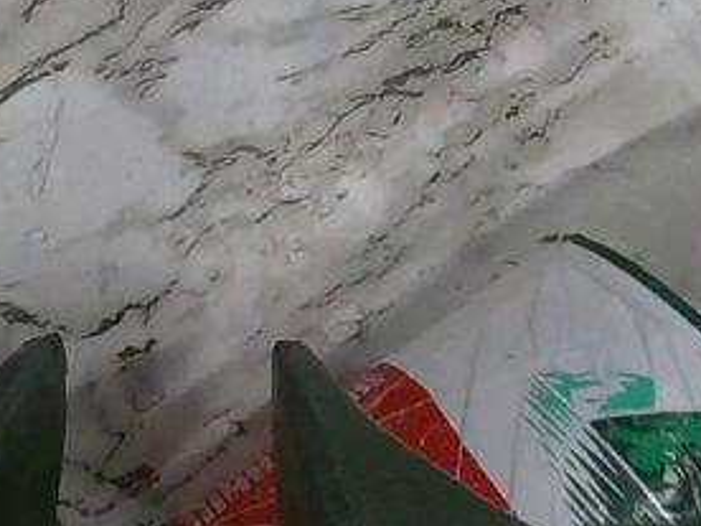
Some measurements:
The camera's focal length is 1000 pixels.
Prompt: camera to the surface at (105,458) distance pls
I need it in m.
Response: approximately 0.164 metres

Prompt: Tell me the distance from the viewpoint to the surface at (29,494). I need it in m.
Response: approximately 0.116 metres

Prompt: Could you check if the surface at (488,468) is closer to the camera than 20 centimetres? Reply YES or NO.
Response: YES

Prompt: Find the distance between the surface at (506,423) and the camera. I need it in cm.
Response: approximately 14.7 centimetres

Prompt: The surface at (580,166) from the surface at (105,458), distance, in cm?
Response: approximately 10.4 centimetres

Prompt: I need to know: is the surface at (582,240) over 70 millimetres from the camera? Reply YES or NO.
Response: YES

